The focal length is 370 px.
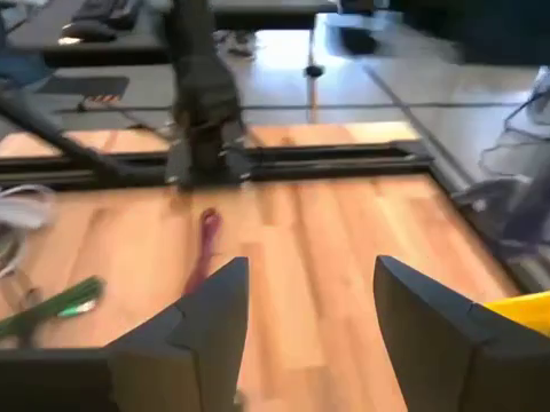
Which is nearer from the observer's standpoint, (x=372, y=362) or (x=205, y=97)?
(x=372, y=362)

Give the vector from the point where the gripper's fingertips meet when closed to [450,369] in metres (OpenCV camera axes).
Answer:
(0.021, 0.011, -0.041)

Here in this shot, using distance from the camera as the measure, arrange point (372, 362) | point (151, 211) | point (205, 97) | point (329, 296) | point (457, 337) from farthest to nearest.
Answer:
point (151, 211) > point (205, 97) > point (329, 296) > point (372, 362) > point (457, 337)

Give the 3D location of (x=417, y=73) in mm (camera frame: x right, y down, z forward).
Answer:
(1321, -1226, 3413)

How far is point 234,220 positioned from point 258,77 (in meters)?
2.922

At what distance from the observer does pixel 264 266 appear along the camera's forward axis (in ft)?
1.499

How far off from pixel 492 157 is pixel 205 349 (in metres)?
2.662

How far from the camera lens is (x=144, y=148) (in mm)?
651

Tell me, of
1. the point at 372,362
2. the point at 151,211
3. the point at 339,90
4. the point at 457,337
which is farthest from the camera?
the point at 339,90

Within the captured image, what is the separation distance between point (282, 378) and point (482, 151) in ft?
8.072

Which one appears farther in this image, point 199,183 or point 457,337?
point 199,183

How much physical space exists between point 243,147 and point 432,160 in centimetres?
31.9

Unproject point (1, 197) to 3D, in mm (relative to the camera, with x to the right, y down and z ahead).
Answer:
(-343, -11, 465)

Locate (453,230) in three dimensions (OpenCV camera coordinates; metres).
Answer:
(0.252, 0.035, 0.520)

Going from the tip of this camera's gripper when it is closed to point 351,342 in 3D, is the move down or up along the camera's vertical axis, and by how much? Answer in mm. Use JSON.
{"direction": "down", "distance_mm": 123}

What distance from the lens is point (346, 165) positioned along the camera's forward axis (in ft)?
2.013

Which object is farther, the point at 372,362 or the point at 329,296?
the point at 329,296

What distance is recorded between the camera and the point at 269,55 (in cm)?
363.5

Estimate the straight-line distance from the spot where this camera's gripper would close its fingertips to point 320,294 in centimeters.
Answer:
33.2

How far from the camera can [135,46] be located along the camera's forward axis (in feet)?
2.900

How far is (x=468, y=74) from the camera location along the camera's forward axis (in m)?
3.464

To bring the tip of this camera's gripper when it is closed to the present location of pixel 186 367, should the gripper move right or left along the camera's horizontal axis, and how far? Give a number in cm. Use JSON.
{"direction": "left", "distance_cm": 2.4}

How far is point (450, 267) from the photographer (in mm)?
467

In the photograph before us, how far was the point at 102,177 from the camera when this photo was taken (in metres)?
0.555

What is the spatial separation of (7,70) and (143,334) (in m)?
2.539

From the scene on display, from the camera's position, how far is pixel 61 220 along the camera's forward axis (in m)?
0.506
